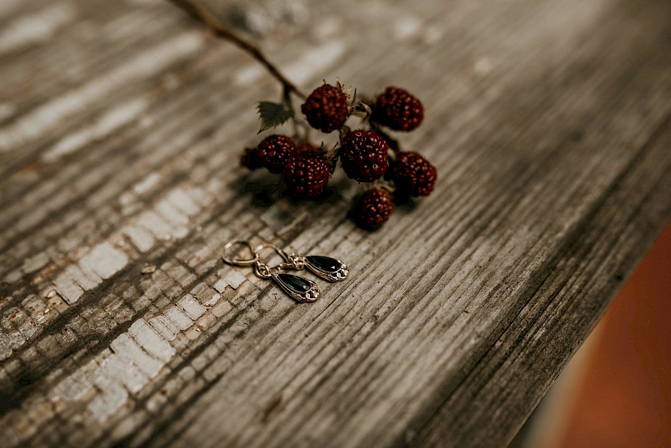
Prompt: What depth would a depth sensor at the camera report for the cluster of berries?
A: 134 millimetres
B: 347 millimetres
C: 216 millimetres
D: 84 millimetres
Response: C: 216 millimetres

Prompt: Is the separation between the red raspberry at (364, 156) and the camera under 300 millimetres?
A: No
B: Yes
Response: B: Yes

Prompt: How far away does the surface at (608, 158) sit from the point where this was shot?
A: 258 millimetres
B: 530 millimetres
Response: A: 258 millimetres

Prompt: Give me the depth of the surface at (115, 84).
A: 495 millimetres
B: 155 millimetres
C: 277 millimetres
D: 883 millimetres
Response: C: 277 millimetres

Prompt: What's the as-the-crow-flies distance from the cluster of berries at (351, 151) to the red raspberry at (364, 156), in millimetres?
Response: 5 millimetres

